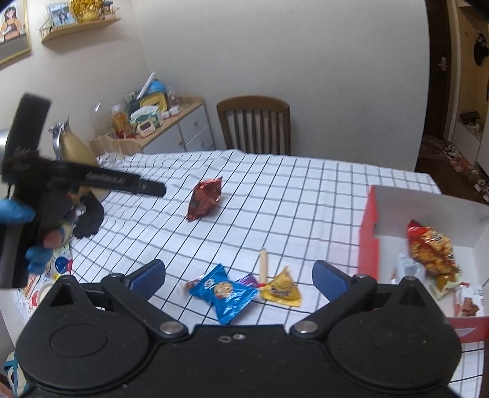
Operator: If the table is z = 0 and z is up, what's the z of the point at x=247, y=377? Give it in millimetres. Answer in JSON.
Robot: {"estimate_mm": 262}
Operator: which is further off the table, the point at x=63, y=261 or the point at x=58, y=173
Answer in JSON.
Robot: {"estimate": "point at x=58, y=173"}
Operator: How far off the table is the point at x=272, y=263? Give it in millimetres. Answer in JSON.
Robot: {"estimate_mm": 0}
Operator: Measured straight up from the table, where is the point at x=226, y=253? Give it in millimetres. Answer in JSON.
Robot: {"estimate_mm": 0}
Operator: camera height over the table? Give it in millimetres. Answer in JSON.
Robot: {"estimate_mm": 316}
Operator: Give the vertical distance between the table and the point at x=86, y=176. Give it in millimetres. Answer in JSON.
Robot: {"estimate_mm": 253}
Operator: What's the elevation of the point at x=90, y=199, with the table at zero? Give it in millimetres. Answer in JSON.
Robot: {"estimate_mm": 51}
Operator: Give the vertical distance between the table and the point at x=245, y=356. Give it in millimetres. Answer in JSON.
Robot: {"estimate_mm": 259}
